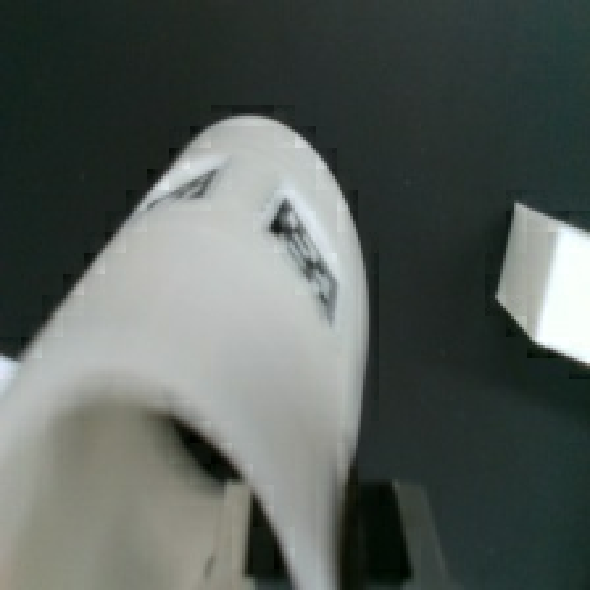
What depth does the camera see the spot at pixel column 269, row 25 at? In cm, please.
15
I need to know: is the spot at pixel column 441, row 472 nearer the camera than the spot at pixel column 504, row 53 is?
No.
Estimate, in the real 3D scene, the distance from the spot at pixel column 269, row 25 to the spot at pixel column 64, row 35. In cm, please.
8
Checking: how far is the spot at pixel column 64, row 35 from my camera right now? In cm, please.
15
How far is the spot at pixel column 133, row 172 from where the picture was taken? In cm, please.
16
Given 20 centimetres, is the spot at pixel column 190, row 48 nearer the camera than that?
Yes.
How much distance separates the camera from the spot at pixel column 130, row 53? In cm, please.
15
